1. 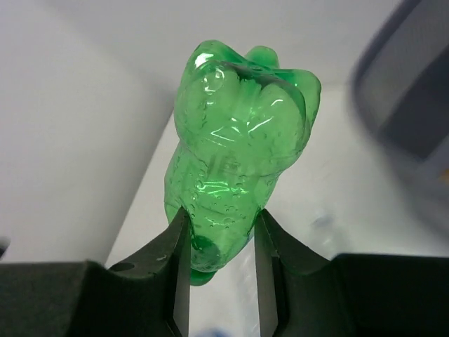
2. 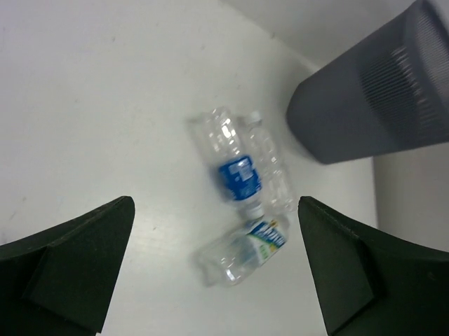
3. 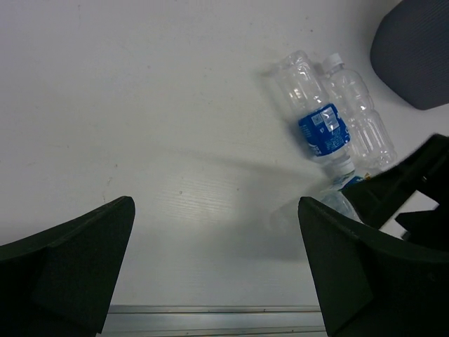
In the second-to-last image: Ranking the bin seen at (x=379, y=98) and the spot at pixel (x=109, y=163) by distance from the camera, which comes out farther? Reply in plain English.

Of the two, the bin seen at (x=379, y=98) and the spot at pixel (x=109, y=163), the farther is the bin seen at (x=379, y=98).

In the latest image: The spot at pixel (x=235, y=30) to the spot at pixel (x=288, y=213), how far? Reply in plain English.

The distance from the spot at pixel (x=235, y=30) to the spot at pixel (x=288, y=213) is 31.5 centimeters.

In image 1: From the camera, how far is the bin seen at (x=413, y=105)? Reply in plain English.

Along the camera's viewing axis, the bin seen at (x=413, y=105) is 32.0 centimeters out.

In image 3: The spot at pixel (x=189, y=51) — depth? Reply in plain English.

From the lens, the spot at pixel (x=189, y=51) is about 42.0 centimeters away.

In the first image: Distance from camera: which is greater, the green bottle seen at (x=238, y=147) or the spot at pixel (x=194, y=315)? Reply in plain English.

Of the green bottle seen at (x=238, y=147) and the spot at pixel (x=194, y=315), the more distant from the viewpoint is the spot at pixel (x=194, y=315).

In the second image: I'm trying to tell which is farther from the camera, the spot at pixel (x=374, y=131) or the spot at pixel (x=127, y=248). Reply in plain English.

Of the pair the spot at pixel (x=374, y=131) and the spot at pixel (x=127, y=248), the one farther out is the spot at pixel (x=374, y=131).

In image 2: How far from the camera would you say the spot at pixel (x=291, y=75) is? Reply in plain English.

The spot at pixel (x=291, y=75) is at a depth of 70.9 centimeters.

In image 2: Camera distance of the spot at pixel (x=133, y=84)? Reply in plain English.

The depth of the spot at pixel (x=133, y=84) is 45.0 centimeters.

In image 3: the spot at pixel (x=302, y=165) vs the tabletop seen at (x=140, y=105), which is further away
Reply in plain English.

Out of the spot at pixel (x=302, y=165) and the tabletop seen at (x=140, y=105), the one further from the camera is the spot at pixel (x=302, y=165).

